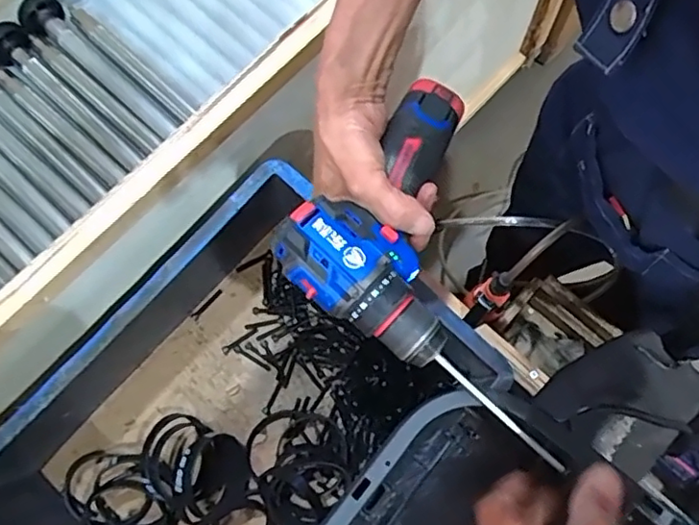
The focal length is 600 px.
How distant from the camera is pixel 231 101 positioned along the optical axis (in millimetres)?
573

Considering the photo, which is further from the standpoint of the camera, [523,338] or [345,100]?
[523,338]

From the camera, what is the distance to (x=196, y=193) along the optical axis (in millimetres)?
684

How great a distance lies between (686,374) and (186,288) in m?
0.537

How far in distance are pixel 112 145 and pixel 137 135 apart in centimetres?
4.0

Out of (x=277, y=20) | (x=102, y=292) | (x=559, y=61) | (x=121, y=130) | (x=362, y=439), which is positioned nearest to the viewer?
(x=102, y=292)

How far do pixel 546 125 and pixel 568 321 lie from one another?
28.9 centimetres

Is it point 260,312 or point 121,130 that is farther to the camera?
point 121,130

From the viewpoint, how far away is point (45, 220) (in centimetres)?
87.4

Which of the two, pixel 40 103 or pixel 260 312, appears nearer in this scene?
pixel 260 312

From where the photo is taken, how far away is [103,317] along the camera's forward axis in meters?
0.713

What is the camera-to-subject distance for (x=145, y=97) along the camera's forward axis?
0.957 meters

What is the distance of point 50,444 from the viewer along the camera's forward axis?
0.718m

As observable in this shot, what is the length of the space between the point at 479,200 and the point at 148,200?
0.960 metres

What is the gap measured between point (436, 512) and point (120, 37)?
900mm

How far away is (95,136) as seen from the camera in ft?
3.002

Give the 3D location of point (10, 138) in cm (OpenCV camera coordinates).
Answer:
(-50.2, -18.3, 90.6)

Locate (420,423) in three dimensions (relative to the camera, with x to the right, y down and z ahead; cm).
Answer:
(5.1, 11.6, 43.2)

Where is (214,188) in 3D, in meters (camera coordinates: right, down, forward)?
(-0.157, -0.085, 0.705)

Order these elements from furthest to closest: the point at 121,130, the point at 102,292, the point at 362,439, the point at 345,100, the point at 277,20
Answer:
1. the point at 277,20
2. the point at 121,130
3. the point at 362,439
4. the point at 102,292
5. the point at 345,100

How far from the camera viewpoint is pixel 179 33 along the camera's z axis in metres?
1.025

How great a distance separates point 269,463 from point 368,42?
1.722ft

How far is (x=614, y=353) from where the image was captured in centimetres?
49.5
